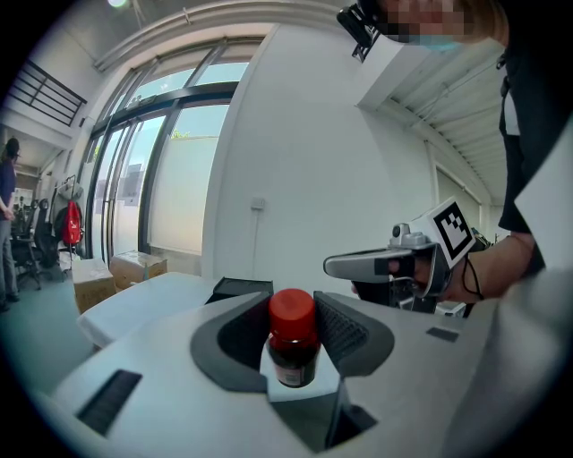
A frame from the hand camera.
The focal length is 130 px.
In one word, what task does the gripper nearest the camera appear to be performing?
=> Grasping
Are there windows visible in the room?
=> Yes, there are tall windows on the left side of the room.
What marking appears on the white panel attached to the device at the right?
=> A black-and-white square fiducial pattern
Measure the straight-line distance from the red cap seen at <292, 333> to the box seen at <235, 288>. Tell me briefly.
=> approx 55.7 cm
